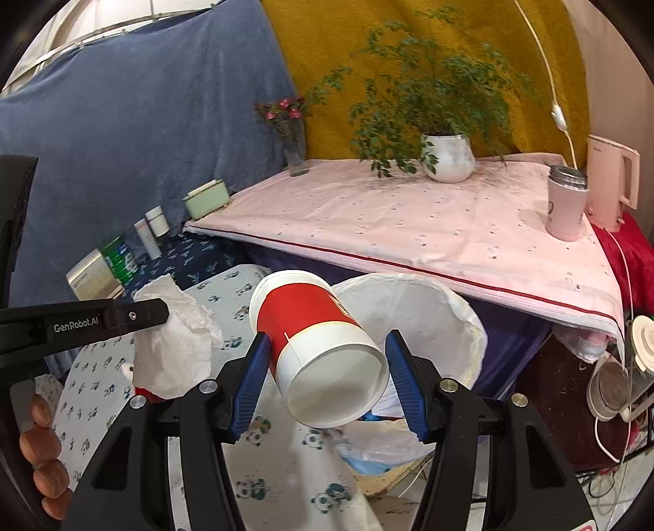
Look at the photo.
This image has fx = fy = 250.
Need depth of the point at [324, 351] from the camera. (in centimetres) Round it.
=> Approx. 10 centimetres
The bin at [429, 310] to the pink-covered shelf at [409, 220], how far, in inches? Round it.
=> Approx. 8 inches
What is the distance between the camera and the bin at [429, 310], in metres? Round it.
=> Approx. 0.37 metres
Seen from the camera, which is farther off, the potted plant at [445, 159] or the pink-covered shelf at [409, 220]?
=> The potted plant
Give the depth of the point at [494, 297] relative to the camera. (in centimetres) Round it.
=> Approx. 28 centimetres
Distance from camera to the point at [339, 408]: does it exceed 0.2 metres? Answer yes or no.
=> No
